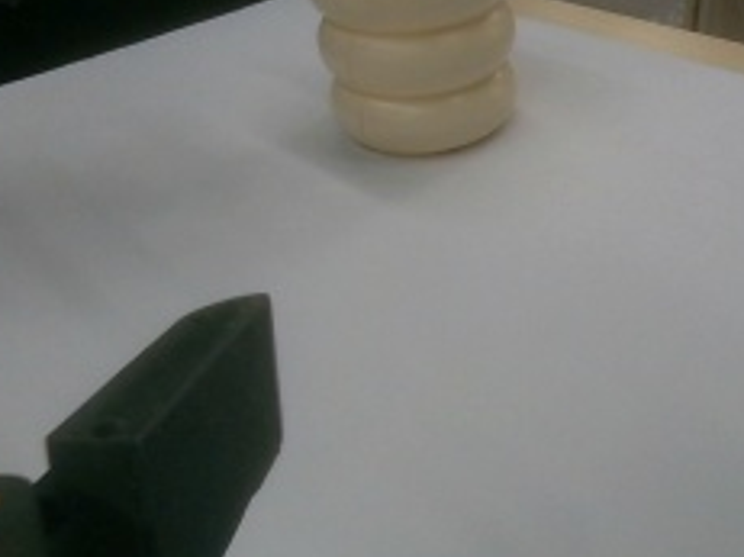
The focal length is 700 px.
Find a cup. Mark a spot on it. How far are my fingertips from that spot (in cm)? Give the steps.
Where the fingertips would meet: pixel (534, 324), depth ≈ 11.2 cm
Cup: pixel (417, 27), depth ≈ 32.6 cm
Forward = object depth − fingertip depth = 32.6 − 11.2 = 21.4 cm
Right of the fingertips ≈ -3.7 cm
Down from the fingertips ≈ -12.6 cm
Straight-line distance = √(forward² + right² + down²) = √(21.4² + (-3.7)² + (-12.6)²) = 25.1 cm
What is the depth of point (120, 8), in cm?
63.0
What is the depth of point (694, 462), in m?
0.218
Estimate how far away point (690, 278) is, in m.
0.286
